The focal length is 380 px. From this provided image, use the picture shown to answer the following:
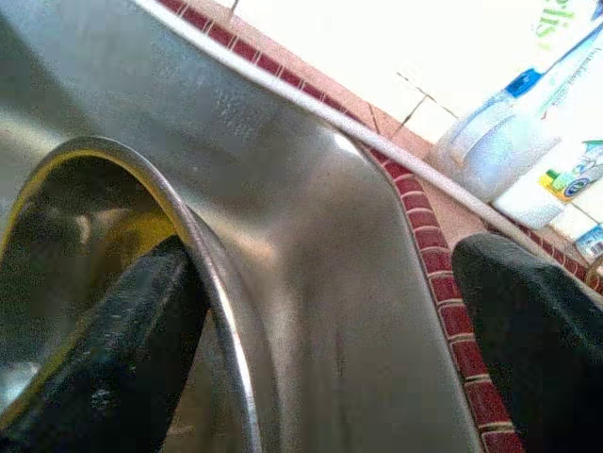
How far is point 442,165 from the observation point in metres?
0.31

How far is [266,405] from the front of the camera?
6.9 cm

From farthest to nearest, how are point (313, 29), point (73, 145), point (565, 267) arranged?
point (565, 267), point (313, 29), point (73, 145)

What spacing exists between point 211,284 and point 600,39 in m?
0.30

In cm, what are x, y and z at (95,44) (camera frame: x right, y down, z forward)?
(-13.9, -11.8, 25.0)

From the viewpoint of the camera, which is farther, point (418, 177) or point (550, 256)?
point (550, 256)

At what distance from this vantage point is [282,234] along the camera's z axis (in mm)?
325

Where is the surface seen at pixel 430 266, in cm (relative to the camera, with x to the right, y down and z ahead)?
(7.3, 2.6, 21.6)

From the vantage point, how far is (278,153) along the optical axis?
297mm

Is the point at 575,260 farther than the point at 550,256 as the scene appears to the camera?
Yes

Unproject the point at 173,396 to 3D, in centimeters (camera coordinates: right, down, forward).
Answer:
(-2.5, 3.4, 7.4)

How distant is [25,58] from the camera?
25.3 centimetres

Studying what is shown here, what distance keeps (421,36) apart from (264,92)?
0.17 m

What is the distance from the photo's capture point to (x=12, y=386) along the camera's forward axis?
130mm

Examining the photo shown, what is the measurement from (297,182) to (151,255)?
0.766 ft

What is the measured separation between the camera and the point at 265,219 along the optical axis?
1.073 feet

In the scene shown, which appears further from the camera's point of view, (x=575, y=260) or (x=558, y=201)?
(x=575, y=260)

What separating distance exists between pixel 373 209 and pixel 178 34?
0.18 metres

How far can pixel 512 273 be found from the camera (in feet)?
0.25

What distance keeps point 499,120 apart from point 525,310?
254mm

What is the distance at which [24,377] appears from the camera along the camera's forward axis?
0.13 m

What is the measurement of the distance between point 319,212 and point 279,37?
165 millimetres

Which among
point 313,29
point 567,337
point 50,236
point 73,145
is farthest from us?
point 313,29
